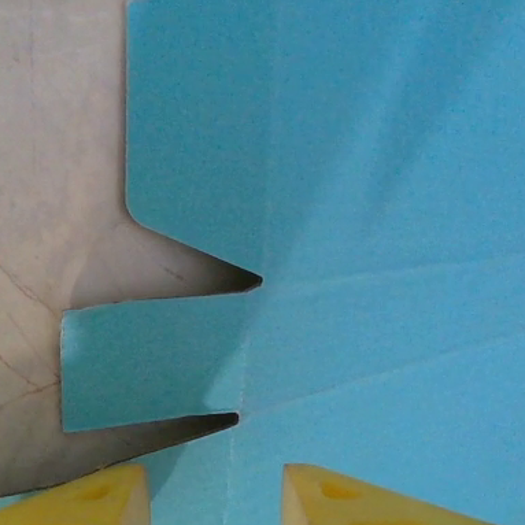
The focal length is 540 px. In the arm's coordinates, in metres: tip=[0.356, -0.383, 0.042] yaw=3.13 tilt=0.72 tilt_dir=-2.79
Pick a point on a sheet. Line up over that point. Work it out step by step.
Sheet: pixel (396, 206)
Spot straight below the gripper: (160, 455)
Error right in the picture ≈ 0.070 m
Error up in the picture ≈ 0.045 m
Picture right, in the arm's axes = (cos(yaw), sin(yaw)) = (cos(3.13), sin(3.13)) = (-1.000, 0.012)
Picture up, in the arm's axes = (-sin(yaw), cos(yaw)) = (-0.012, -1.000)
Move = error right × picture right + error up × picture up = 0.070 × (-1.000, 0.012) + 0.045 × (-0.012, -1.000) = (-0.071, -0.044) m
New position = tip + move = (0.356, -0.383) + (-0.071, -0.044) = (0.285, -0.427) m
Length of the move = √((-0.071)² + (-0.044)²) = 0.084 m
Lined up to begin with (within 0.02 m)? 0.084 ≥ 0.02, so no
